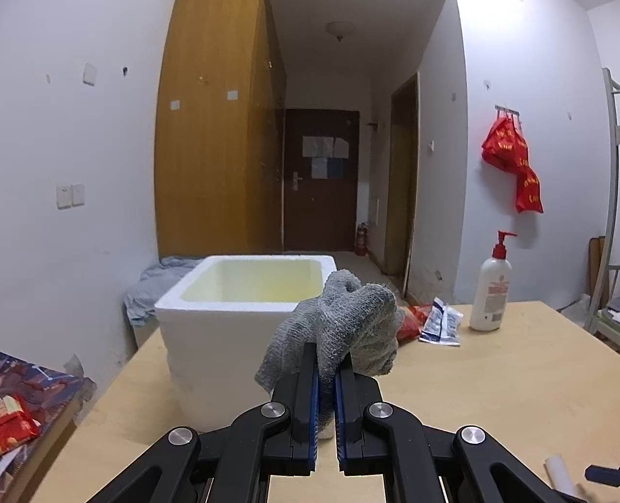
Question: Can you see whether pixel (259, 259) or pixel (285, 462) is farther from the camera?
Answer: Comparing how far pixel (259, 259) and pixel (285, 462) are from the camera, the farther is pixel (259, 259).

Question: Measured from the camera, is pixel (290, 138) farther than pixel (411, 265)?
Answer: Yes.

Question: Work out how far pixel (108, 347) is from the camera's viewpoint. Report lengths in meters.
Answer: The camera is separated from pixel (108, 347) by 1.12 m.

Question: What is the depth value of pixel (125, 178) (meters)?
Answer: The depth of pixel (125, 178) is 1.30 m.

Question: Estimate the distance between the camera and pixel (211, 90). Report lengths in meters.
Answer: By my estimate, pixel (211, 90) is 1.51 m from the camera.

